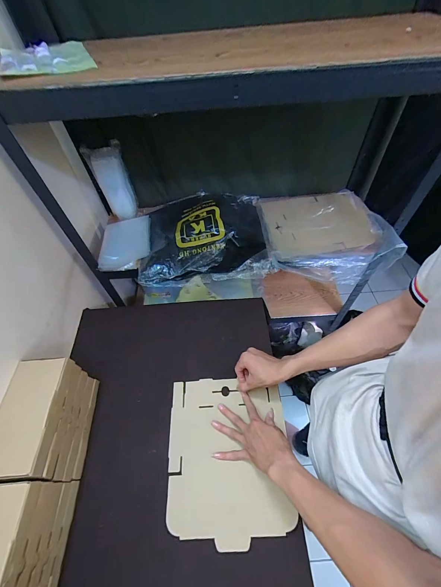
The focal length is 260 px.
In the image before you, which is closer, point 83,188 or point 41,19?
point 41,19

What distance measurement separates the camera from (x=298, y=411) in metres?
1.32

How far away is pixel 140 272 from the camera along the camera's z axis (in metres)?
0.75

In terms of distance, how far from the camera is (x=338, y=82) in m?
0.43

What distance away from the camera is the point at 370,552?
0.863 feet

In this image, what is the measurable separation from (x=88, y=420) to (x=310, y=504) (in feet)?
1.64

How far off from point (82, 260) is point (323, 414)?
0.73 metres

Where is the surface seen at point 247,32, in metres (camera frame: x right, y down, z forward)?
(0.059, -0.581, 0.570)

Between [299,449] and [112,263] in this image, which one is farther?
[299,449]

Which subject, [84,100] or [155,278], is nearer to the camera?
[84,100]

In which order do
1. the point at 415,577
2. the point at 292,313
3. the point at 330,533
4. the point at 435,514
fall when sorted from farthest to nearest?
the point at 292,313, the point at 330,533, the point at 435,514, the point at 415,577

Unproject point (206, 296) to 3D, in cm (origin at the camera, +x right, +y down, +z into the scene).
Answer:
(-6.0, 1.2, 113.3)

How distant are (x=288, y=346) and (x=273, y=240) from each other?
750 millimetres

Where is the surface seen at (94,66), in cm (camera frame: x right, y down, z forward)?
(-23.6, -42.5, 47.8)

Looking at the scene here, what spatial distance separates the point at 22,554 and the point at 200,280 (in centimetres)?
62.6

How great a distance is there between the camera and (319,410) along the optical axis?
49.3 centimetres

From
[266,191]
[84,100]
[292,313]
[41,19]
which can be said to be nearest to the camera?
[84,100]

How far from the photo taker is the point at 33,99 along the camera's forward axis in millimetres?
445

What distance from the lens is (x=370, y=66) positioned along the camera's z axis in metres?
0.42

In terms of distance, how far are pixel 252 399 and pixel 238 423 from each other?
65 millimetres

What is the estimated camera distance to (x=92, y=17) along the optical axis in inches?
22.21

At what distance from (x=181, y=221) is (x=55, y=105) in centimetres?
42.5

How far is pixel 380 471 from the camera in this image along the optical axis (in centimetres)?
33.5
